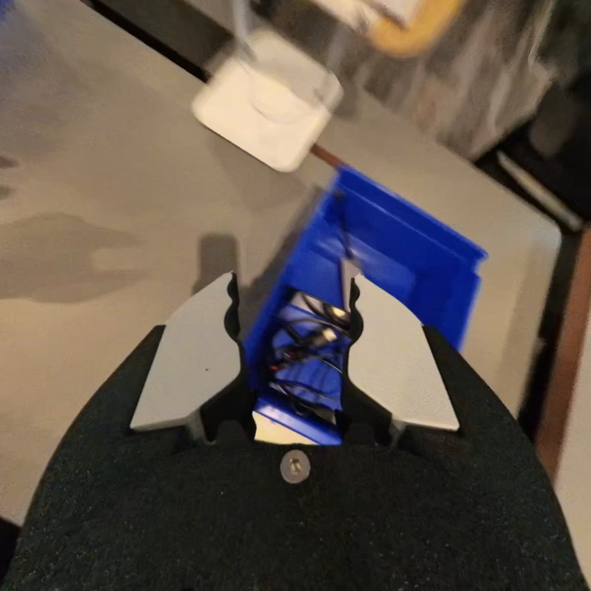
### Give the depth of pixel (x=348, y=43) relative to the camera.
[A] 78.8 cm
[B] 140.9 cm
B

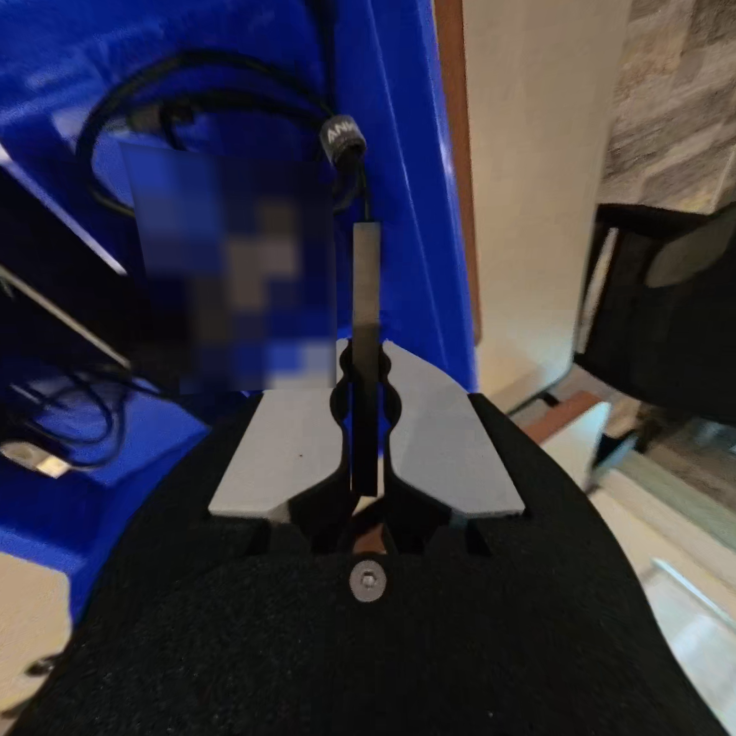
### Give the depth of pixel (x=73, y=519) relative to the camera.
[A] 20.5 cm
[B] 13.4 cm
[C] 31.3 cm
A

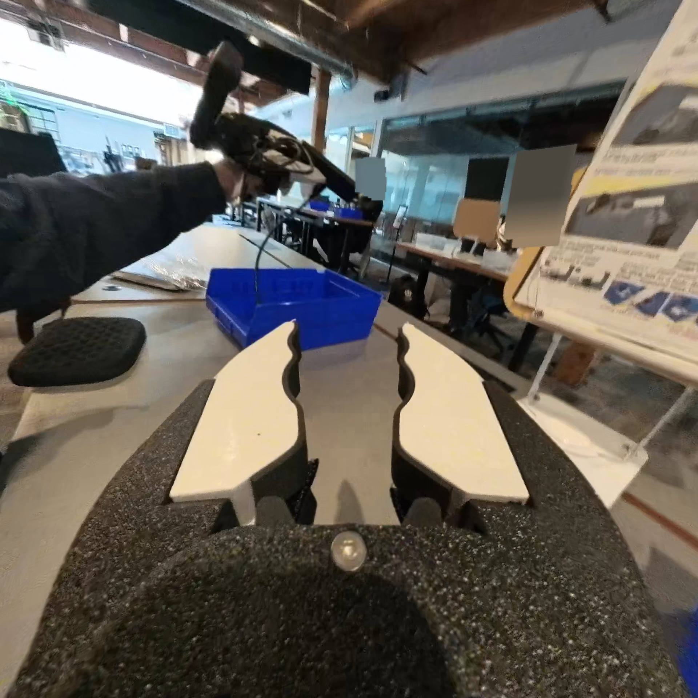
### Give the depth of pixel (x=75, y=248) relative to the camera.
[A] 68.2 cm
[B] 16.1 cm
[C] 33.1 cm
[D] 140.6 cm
C

